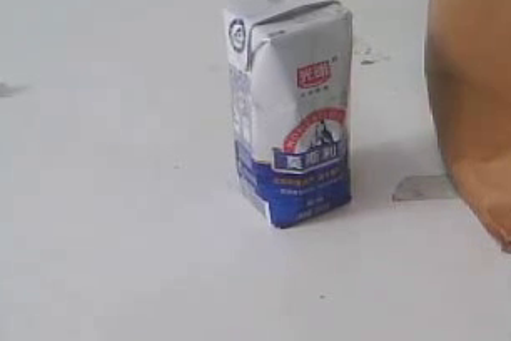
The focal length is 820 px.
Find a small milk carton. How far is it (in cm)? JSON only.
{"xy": [293, 106], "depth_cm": 35.3}
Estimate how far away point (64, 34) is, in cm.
55.7
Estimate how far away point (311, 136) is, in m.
0.366
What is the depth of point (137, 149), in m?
0.447
